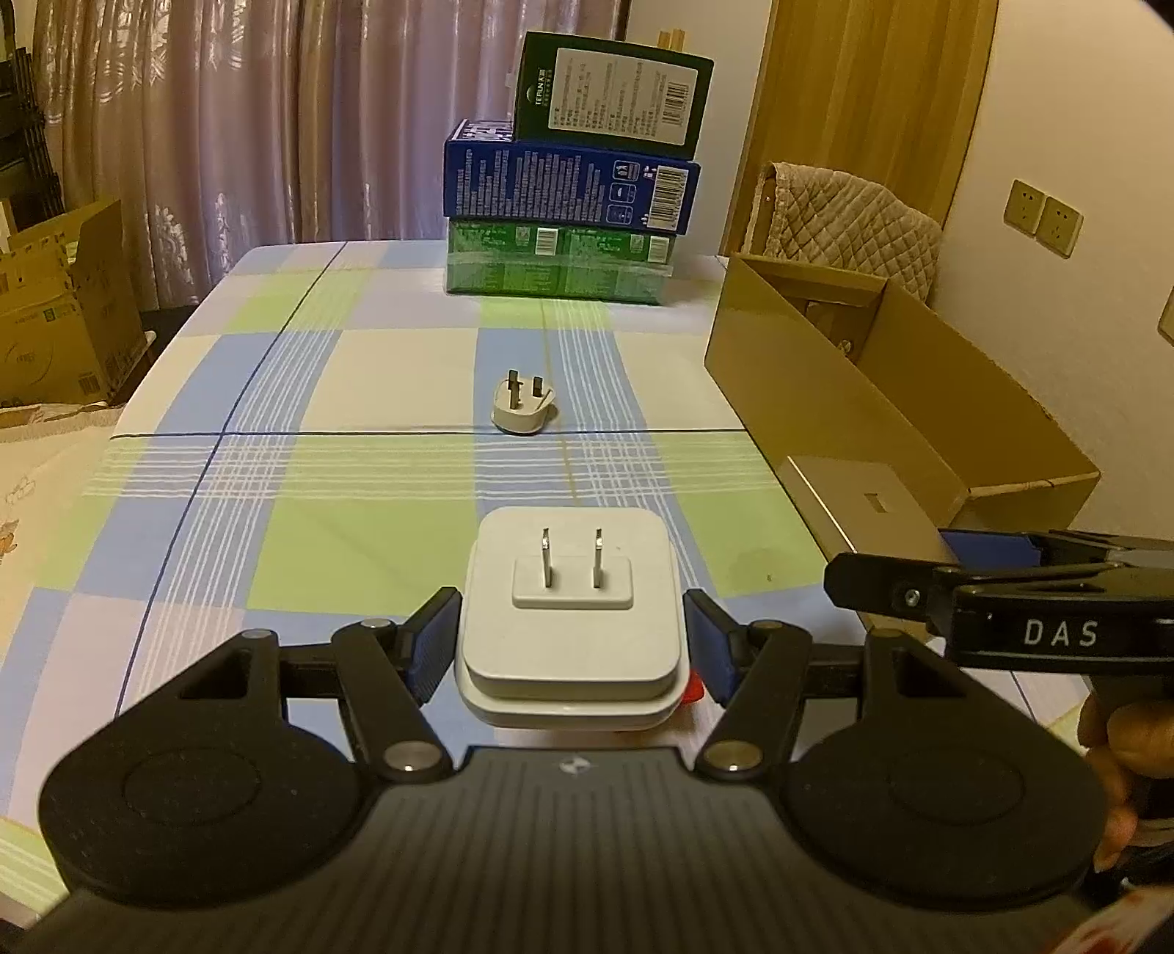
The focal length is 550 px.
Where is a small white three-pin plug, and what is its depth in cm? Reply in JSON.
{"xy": [522, 406], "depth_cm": 43.4}
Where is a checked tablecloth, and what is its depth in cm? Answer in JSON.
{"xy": [352, 470], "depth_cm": 38.3}
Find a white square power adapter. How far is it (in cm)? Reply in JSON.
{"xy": [573, 609], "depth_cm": 13.1}
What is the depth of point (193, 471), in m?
0.355
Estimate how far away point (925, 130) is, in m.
0.714
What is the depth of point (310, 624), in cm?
28.2
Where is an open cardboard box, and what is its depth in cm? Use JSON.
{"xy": [902, 382], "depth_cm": 52.2}
